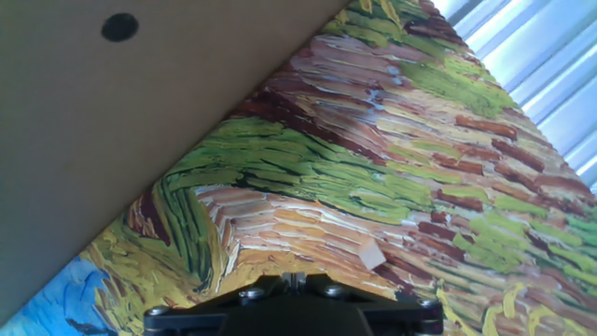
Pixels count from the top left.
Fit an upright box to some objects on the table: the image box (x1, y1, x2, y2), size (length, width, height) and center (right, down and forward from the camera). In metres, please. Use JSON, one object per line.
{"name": "small white cube", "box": [357, 238, 386, 270], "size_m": [0.022, 0.020, 0.018], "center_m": [0.067, 0.079, 0.396]}

